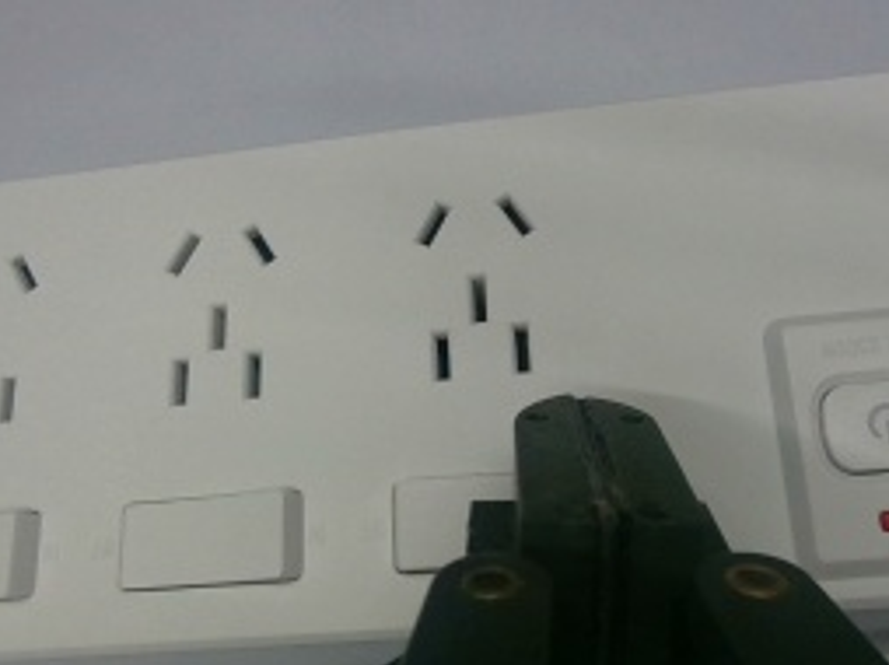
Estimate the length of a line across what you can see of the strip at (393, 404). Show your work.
Real size ≈ 8.3 cm
Opposite edges: (378, 136), (406, 625)
Size in the image = √((406 - 378)² + (625 - 136)²) = 490 px
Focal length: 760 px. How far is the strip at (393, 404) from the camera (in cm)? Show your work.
Distance = focal length × real size / size in the image = 760 × 8.3 / 490 = 12.9 cm
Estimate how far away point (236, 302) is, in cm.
12.8
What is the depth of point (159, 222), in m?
0.134
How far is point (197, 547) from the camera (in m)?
0.117
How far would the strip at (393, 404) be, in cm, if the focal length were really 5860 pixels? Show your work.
Distance = focal length × real size / size in the image = 5860 × 8.3 / 490 = 99.3 cm
